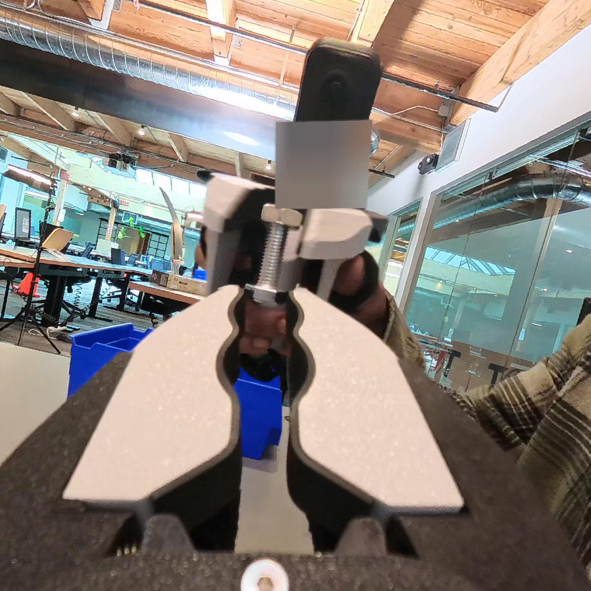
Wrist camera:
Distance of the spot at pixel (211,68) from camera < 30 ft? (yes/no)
yes
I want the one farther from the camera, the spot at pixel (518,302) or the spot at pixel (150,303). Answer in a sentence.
The spot at pixel (518,302) sits farther back.
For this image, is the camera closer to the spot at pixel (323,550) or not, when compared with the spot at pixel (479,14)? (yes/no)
yes
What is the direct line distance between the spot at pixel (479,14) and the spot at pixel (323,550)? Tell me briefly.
13.0 ft or so.
